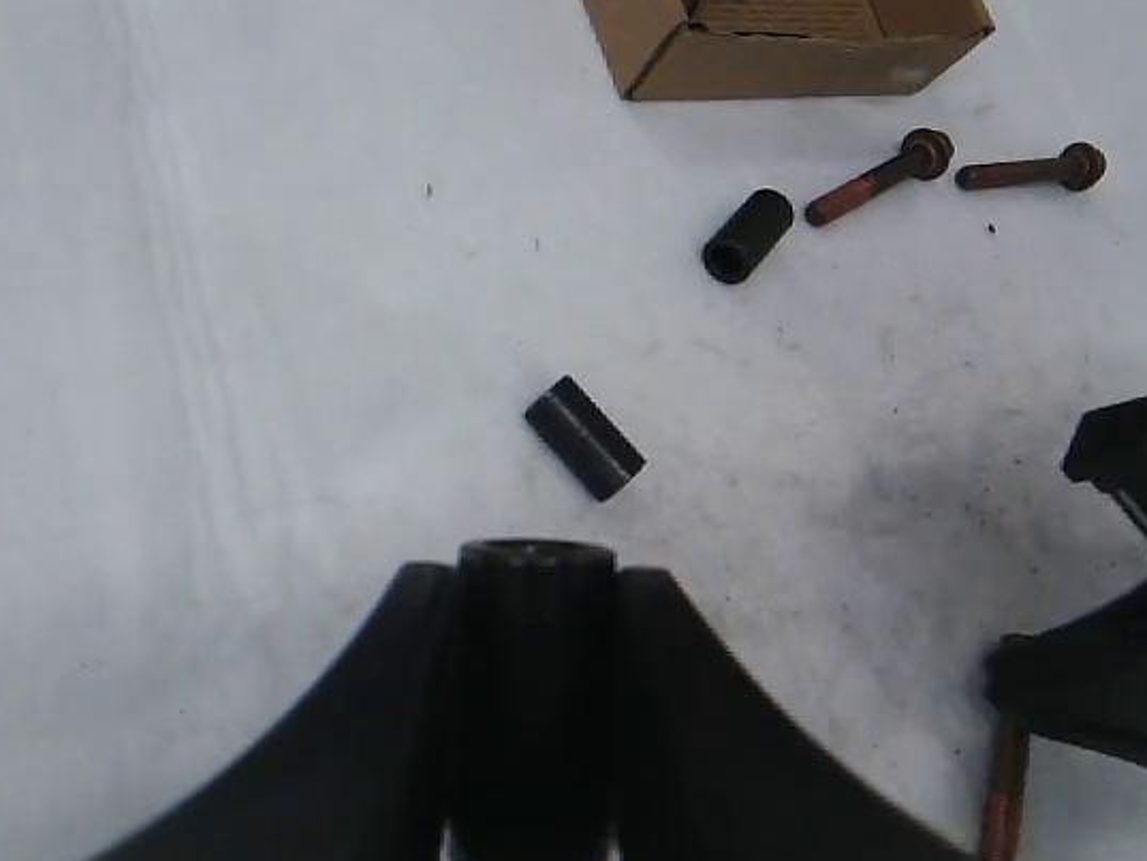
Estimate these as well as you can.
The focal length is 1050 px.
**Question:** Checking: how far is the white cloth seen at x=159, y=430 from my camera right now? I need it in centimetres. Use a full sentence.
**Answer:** Looking through the camera, the white cloth seen at x=159, y=430 is about 26.0cm away.

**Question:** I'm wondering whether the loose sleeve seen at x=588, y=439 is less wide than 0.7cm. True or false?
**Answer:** False

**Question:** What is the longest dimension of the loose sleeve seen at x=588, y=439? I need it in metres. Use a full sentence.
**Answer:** At full length, the loose sleeve seen at x=588, y=439 measures close to 0.034m.

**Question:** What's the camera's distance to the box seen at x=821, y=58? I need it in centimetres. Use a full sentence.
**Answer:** The box seen at x=821, y=58 sits 38.2cm from the camera.

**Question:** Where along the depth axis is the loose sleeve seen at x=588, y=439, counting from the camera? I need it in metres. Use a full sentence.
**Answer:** The camera is separated from the loose sleeve seen at x=588, y=439 by 0.289m.

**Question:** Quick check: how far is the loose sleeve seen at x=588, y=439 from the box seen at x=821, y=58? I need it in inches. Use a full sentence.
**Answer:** The distance separating the loose sleeve seen at x=588, y=439 and the box seen at x=821, y=58 is roughly 7.2in.

